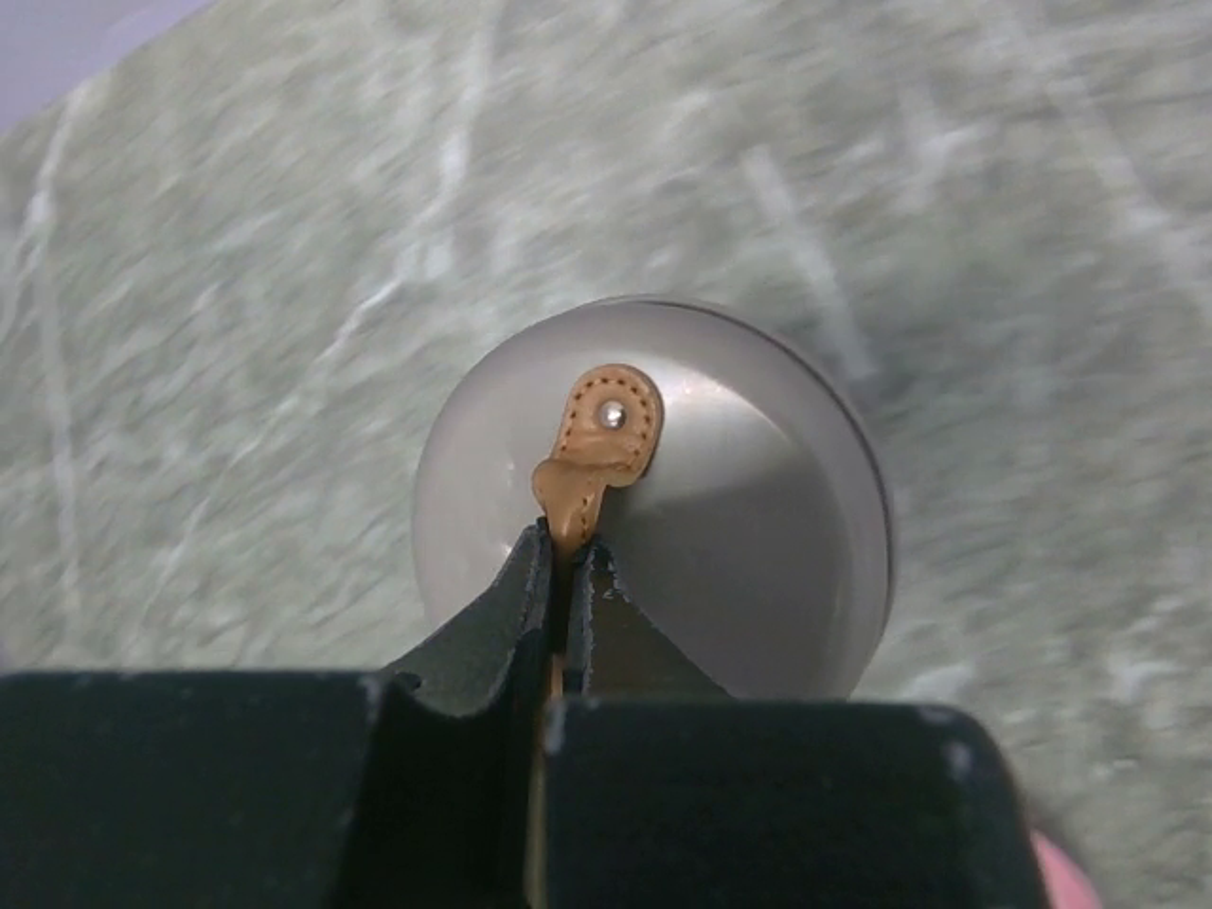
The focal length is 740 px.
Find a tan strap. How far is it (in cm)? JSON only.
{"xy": [608, 436], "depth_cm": 14.4}
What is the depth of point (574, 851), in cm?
3.0
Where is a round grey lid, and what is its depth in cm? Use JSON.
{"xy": [750, 540], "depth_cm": 14.5}
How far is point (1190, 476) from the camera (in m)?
0.28
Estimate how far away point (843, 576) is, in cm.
14.2
